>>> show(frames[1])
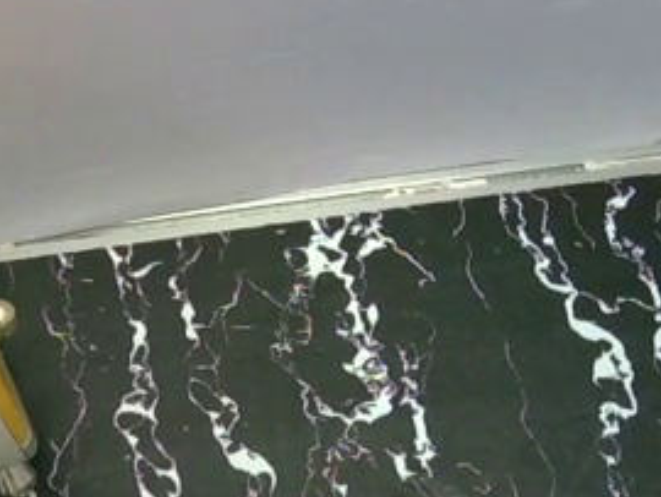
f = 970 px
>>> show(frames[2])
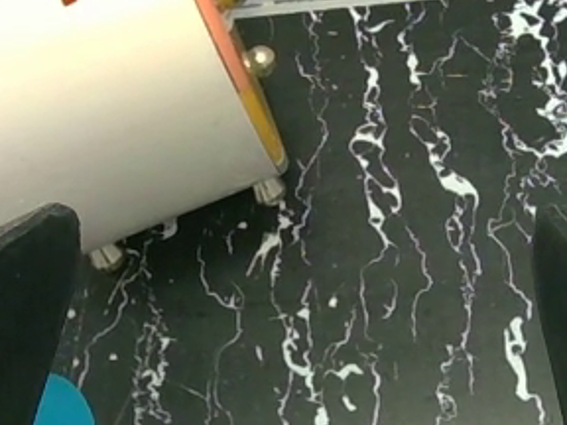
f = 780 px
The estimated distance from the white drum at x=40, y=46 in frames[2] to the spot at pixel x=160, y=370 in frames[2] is 0.249 metres.
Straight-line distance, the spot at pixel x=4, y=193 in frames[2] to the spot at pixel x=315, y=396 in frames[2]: 0.230 metres.
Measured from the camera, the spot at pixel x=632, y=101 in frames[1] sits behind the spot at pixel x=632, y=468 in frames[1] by 0.141 metres.
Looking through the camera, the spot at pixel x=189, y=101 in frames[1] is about 0.618 metres away.
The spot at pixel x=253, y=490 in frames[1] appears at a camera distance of 0.537 metres.
